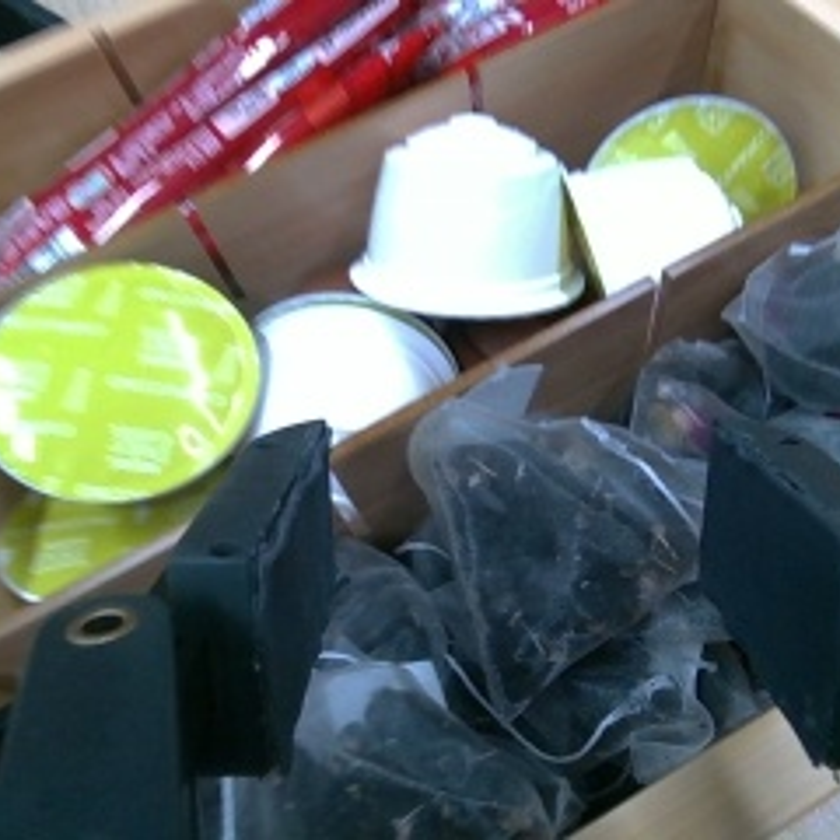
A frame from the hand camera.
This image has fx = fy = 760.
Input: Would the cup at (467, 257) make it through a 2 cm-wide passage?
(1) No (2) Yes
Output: (1)
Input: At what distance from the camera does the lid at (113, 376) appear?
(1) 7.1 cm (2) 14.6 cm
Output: (2)
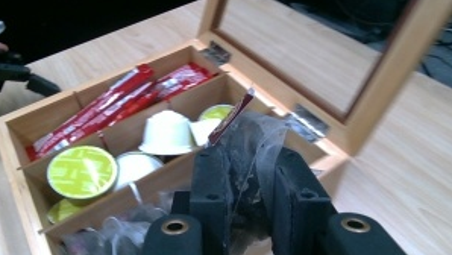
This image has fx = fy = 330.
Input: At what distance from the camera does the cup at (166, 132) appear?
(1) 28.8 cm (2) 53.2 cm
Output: (1)
